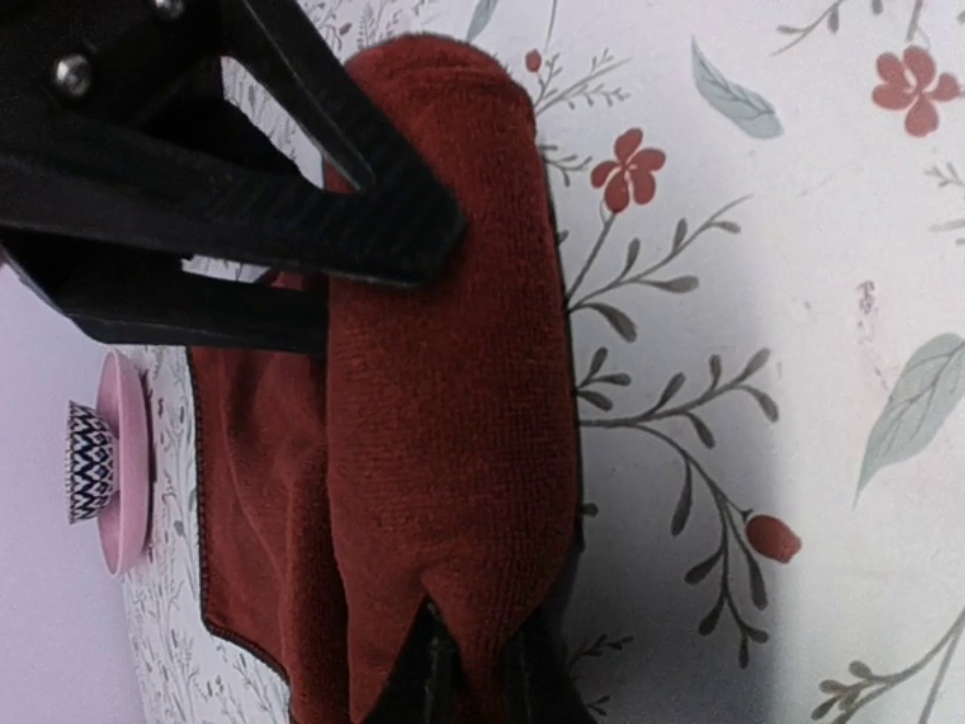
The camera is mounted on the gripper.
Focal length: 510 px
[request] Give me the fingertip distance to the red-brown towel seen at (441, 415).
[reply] 0.044 meters.
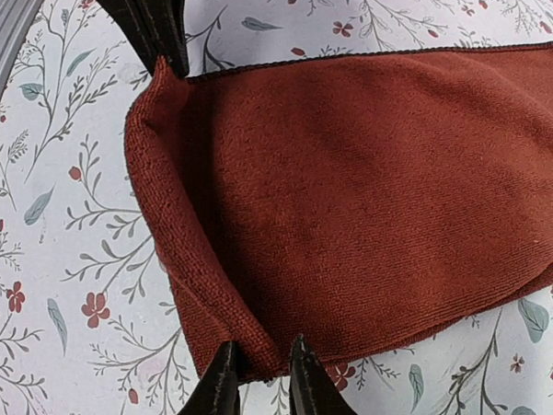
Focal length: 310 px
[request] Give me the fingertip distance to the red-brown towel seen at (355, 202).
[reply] 0.074 meters.
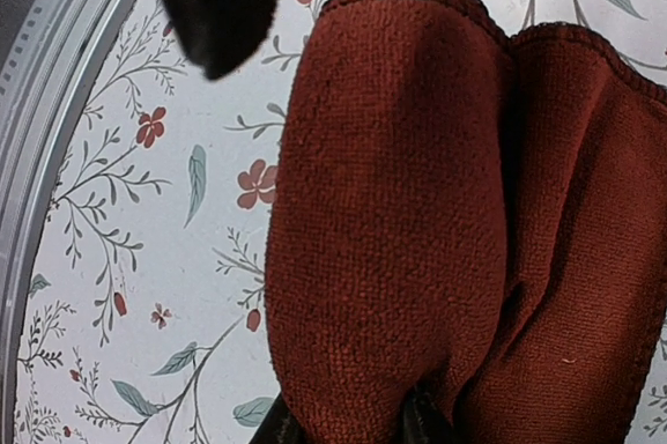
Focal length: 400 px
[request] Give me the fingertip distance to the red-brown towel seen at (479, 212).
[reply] 0.057 meters.
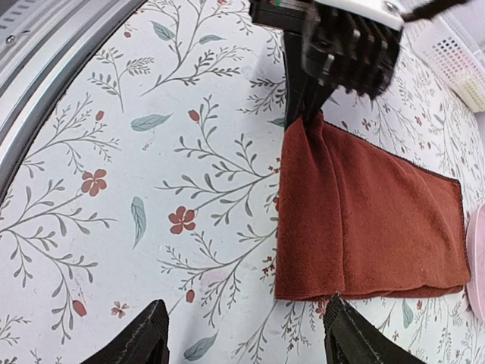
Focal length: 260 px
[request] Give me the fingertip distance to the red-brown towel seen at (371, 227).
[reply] 0.148 meters.
